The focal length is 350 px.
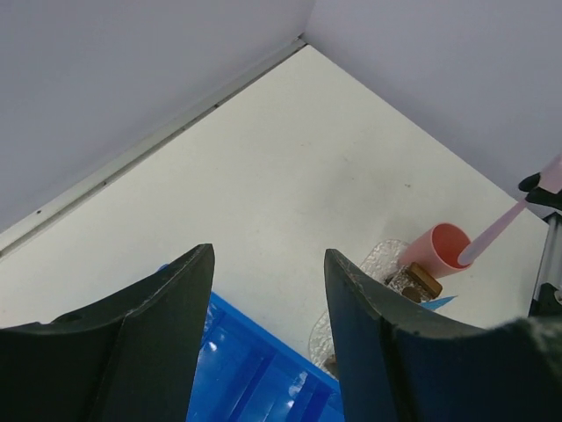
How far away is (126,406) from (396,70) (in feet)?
2.87

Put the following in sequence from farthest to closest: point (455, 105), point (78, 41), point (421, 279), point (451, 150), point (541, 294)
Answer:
point (451, 150)
point (455, 105)
point (541, 294)
point (421, 279)
point (78, 41)

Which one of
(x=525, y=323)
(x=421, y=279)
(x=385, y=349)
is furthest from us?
(x=421, y=279)

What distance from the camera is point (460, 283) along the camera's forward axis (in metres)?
0.63

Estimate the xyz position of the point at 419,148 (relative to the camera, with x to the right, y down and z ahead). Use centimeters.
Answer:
(31.6, -15.0, 77.5)

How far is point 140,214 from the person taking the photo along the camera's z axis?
51.9cm

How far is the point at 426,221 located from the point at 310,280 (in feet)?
0.94

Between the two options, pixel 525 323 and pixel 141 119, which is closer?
pixel 525 323

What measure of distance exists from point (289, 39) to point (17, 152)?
25.55 inches

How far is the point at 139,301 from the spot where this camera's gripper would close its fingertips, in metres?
0.07

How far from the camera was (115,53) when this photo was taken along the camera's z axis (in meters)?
0.43

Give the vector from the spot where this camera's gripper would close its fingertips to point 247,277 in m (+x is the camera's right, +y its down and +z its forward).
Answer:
(-0.043, 0.077, 0.373)

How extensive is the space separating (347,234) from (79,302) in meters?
0.42

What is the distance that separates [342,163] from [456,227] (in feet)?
0.80

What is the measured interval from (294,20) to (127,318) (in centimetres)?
85.9

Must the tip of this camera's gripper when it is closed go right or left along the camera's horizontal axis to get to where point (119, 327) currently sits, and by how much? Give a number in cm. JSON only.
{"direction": "left", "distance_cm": 2.6}

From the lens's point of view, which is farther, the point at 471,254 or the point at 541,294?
the point at 541,294

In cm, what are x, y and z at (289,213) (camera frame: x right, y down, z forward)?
(1.8, -0.3, 59.7)

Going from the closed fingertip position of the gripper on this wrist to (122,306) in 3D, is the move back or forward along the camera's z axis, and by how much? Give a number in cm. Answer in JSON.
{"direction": "back", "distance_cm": 6.8}

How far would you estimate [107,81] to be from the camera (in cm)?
45.1

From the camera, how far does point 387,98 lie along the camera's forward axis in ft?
2.80

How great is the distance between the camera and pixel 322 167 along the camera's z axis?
0.67 m

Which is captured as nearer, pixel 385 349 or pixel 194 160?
pixel 385 349

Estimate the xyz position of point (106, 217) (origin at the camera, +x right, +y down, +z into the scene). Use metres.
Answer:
(-0.252, 0.004, 0.503)

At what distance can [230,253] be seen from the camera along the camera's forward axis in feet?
1.75

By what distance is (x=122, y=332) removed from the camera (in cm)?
6.7

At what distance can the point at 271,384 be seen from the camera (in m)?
0.46
